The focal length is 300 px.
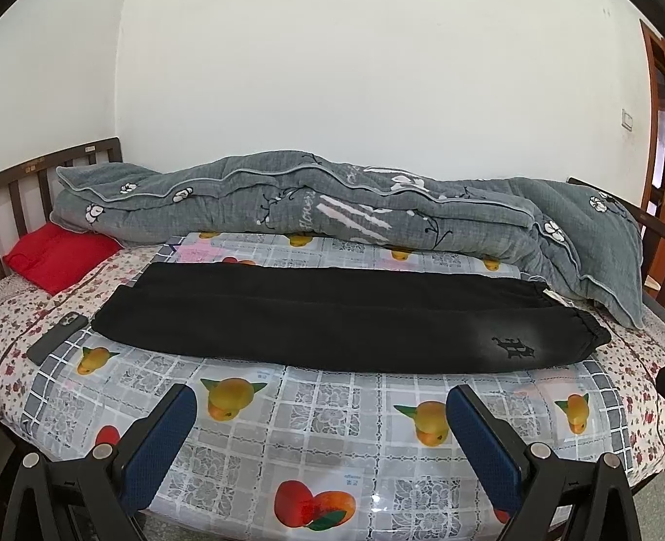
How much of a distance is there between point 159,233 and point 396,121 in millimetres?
798

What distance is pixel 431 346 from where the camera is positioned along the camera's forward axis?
0.40 meters

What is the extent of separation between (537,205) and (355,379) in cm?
78.7

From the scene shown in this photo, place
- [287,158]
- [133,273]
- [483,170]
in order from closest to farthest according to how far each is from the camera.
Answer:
[133,273] < [287,158] < [483,170]

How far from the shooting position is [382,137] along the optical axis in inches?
35.92

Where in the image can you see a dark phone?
(57, 338)

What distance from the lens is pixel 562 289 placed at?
62.3cm

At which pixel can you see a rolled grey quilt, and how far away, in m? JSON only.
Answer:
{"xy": [337, 212], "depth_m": 0.696}

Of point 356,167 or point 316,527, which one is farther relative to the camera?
point 356,167

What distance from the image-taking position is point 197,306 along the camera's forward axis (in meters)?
0.45

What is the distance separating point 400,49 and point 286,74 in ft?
1.26

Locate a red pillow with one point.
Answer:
(57, 255)

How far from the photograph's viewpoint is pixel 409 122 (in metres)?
0.88

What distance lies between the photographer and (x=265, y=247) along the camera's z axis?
2.331 feet

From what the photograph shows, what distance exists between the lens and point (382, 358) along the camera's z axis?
1.266 feet

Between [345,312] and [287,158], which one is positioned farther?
[287,158]

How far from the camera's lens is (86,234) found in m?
0.66

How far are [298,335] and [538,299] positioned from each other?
1.738 feet

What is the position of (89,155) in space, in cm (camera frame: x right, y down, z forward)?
(-90.3, -46.7, 79.3)

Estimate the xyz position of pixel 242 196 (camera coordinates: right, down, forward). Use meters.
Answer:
(-0.237, -0.200, 0.762)
